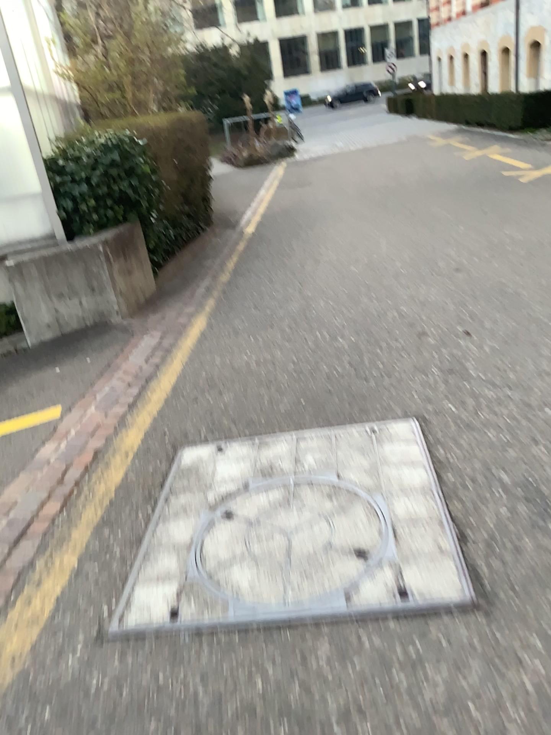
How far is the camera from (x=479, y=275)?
178 inches

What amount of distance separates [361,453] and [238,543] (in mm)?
678

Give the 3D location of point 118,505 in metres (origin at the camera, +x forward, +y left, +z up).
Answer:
(2.48, 0.64, -0.59)

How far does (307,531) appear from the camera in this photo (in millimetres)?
2113

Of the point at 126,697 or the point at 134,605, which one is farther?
the point at 134,605

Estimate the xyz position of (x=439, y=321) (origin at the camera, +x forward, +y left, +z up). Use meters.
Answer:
(3.81, -1.03, 0.24)

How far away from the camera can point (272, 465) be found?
2.54 m

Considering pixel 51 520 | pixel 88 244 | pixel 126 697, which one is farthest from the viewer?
pixel 88 244

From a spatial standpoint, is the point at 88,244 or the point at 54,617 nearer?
the point at 54,617

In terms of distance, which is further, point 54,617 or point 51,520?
point 51,520

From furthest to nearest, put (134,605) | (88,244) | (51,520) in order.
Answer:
(88,244) > (51,520) > (134,605)

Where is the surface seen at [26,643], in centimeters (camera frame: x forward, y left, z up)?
(187, 76, -87)

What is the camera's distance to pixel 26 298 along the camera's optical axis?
183 inches

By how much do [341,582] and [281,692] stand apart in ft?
1.27

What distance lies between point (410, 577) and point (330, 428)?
1.01m

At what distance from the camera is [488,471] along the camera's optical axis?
2270 millimetres

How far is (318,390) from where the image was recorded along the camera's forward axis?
3193 millimetres

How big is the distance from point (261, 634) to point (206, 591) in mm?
262

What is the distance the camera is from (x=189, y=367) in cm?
385

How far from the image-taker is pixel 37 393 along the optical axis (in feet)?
12.5

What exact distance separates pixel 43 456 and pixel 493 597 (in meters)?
2.14

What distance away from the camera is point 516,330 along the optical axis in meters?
3.48

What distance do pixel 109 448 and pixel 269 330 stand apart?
158 centimetres
